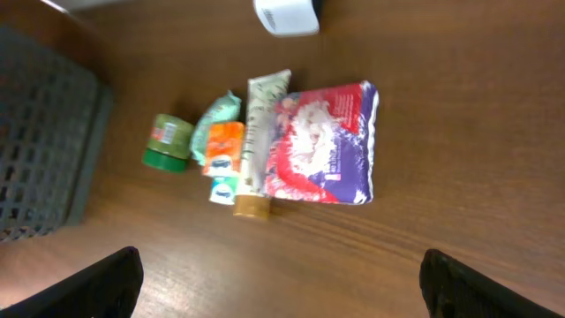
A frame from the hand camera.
If the white barcode scanner's image x-coordinate (increasing rightward) were mistakenly reported using the green-lidded jar's, would the value be too small or too large?
too small
A tool is carried from the white barcode scanner straight over to the green-lidded jar. Does it head right or left in the picture?
left
Which of the green-lidded jar or the white barcode scanner survives longer if the picture is cropped upward from its bottom?
the white barcode scanner
